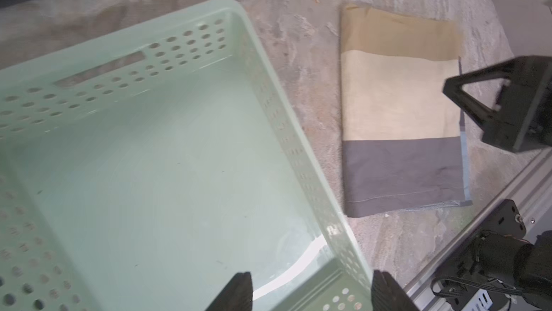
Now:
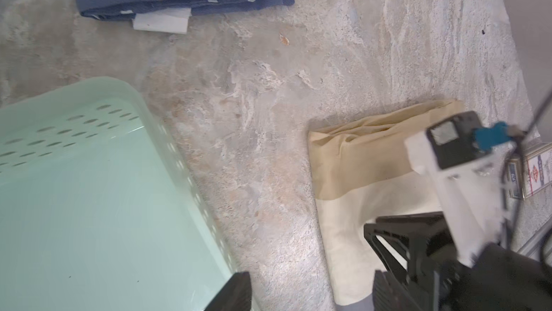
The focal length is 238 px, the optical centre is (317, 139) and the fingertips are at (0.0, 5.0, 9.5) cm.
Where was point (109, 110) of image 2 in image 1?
[219, 27]
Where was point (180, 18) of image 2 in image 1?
out of view
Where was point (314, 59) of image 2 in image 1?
[337, 14]
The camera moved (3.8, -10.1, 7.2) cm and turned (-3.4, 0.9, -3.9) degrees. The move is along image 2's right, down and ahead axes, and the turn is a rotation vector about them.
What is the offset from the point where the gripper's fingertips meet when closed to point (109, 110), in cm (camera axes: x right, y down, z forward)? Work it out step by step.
In image 1: (219, 27)
Lens distortion: small
Corrected for the turn = (219, 27) rotated by (3.4, -0.9, 3.9) degrees = (220, 2)
Parallax in x = 220 − 109 = 111 px
Pixels from centre = 220 − 317 = -97 px
Depth = (focal length × move right − pixels from centre × move ahead) / parallax = (238 × 3.8 − (-97) × 7.2) / 111 = (904.4 − (-698.4)) / 111 = 1602.8 / 111 = 14.4 cm
Right of the camera = (x − centre x) × depth / focal length = (109 − 317) × 14.4 / 238 = -12.6 cm
Down from the camera = (y − centre y) × depth / focal length = (110 − 139) × 14.4 / 238 = -1.8 cm
From the fingertips = (right, down, depth) − fingertips = (-12.6, -1.8, 14.4) − (0.0, 5.0, 9.5) = (-12.6, -6.8, 4.9) cm
Between the fingers? no
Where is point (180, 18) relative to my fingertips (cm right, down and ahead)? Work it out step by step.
In image 1: out of view, so can't triangulate
Depth ≈ 20.4 cm
Right of the camera ≈ -11.8 cm
Down from the camera ≈ -9.7 cm
From the fingertips = (right, down, depth) − fingertips = (-11.8, -9.7, 20.4) − (0.0, 5.0, 9.5) = (-11.8, -14.7, 10.9) cm
Between the fingers? no
